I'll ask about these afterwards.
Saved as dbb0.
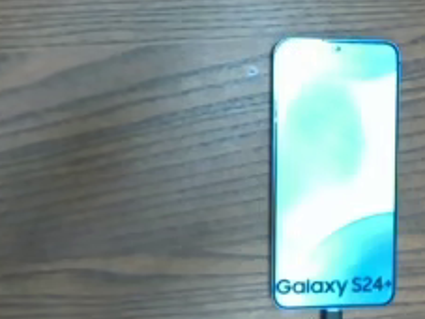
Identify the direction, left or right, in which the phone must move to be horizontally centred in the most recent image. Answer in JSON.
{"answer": "left"}
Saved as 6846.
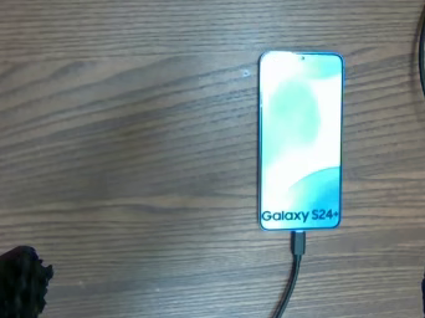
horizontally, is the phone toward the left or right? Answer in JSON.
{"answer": "right"}
